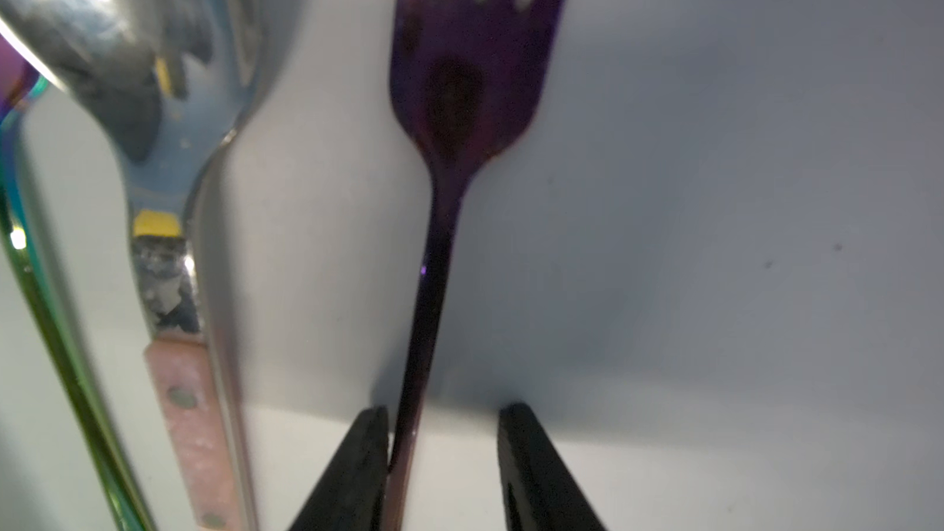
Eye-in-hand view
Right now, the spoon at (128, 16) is 97 millimeters from the gripper tips.
